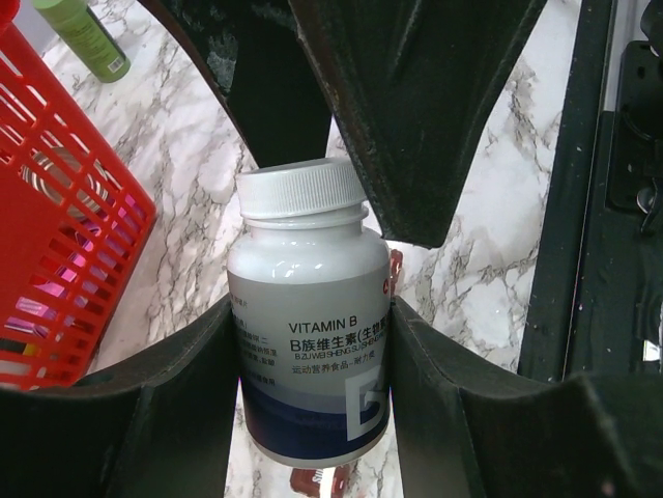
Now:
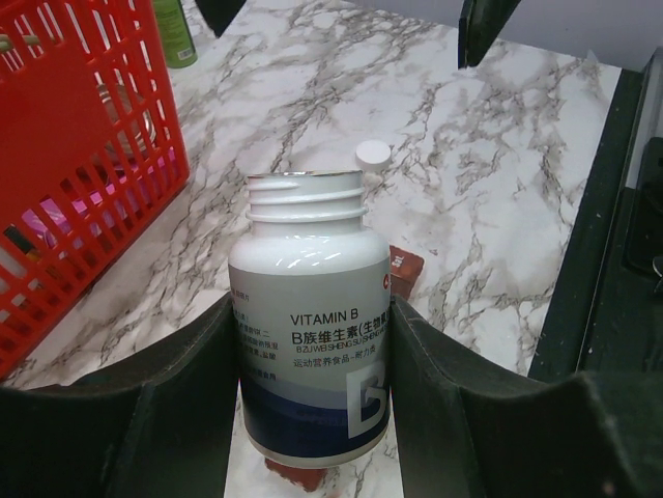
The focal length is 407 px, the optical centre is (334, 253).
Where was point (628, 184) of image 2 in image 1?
[606, 106]
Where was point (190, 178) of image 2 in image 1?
[158, 210]
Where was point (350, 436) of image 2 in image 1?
moved
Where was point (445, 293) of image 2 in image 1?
[431, 278]
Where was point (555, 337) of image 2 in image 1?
[545, 300]
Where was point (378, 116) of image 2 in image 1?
hidden
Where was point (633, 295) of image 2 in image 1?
[620, 237]
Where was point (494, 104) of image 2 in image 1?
hidden
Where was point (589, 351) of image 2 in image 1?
[580, 308]
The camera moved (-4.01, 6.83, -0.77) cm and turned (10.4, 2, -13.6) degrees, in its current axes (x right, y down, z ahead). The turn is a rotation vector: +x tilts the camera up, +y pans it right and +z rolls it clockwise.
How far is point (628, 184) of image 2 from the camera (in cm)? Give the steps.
Match in image 1: (606, 106)
Lens distortion: small
With the camera's turn undone = (606, 106) rotated by (-10.4, -2, 13.6) degrees = (594, 248)
Disparity in y = 248 - 184 = 64 px
Pixels from centre = 248 - 253 = -5 px
Depth = (focal length * move down - pixels from centre * move ahead) / disparity = (407 * 6.83 - (-5) * (-0.77)) / 64 = (2779.81 - 3.85) / 64 = 2775.96 / 64 = 43.4 cm
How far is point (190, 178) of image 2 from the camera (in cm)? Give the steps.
Match in image 1: (158, 210)
Lens distortion: small
With the camera's turn undone = (158, 210) rotated by (-10.4, -2, 13.6) degrees = (150, 241)
Disparity in y = 241 - 178 = 63 px
Pixels from centre = 241 - 253 = -12 px
Depth = (focal length * move down - pixels from centre * move ahead) / disparity = (407 * 6.83 - (-12) * (-0.77)) / 63 = (2779.81 - 9.24) / 63 = 2770.57 / 63 = 44.0 cm
